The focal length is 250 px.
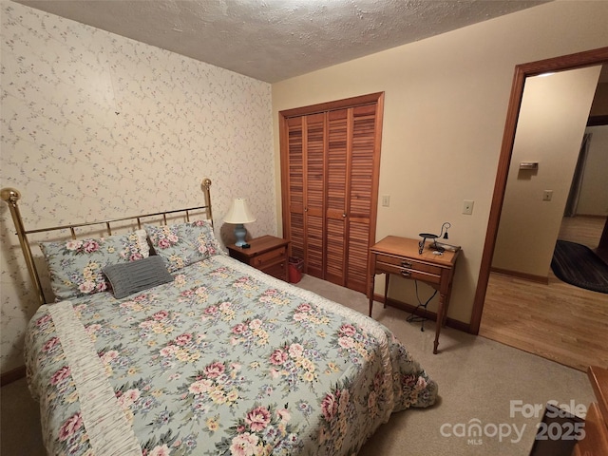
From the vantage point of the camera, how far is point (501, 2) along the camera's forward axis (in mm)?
1504

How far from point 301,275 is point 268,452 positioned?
7.96ft

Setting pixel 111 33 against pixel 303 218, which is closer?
pixel 111 33

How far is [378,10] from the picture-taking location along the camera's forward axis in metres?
1.58

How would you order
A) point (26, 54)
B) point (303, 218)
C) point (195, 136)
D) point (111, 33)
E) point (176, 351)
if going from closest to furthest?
point (176, 351), point (26, 54), point (111, 33), point (195, 136), point (303, 218)

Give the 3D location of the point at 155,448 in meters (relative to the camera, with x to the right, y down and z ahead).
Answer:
(-0.46, 0.68, 0.76)

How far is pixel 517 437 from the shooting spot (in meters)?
1.33

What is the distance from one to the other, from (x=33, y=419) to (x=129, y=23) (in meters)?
2.58

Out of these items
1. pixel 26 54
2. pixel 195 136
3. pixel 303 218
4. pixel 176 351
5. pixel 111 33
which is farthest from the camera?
pixel 303 218

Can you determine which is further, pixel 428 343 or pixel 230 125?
pixel 230 125

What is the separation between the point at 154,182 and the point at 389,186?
2157 millimetres

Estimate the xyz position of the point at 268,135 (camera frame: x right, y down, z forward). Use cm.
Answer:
(-45, -117, 312)

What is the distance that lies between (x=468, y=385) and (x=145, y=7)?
3.18 meters

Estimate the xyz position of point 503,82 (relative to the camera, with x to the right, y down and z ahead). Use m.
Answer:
(1.38, -1.01, 1.71)

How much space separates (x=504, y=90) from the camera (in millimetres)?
1713

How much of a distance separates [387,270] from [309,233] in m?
1.25

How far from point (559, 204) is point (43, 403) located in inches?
176

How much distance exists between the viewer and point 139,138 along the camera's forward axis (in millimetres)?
2064

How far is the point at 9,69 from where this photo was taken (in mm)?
1511

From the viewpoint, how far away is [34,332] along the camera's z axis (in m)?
1.34

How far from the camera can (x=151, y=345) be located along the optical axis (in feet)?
3.91

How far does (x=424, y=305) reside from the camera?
7.73 feet

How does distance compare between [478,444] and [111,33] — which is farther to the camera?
[111,33]
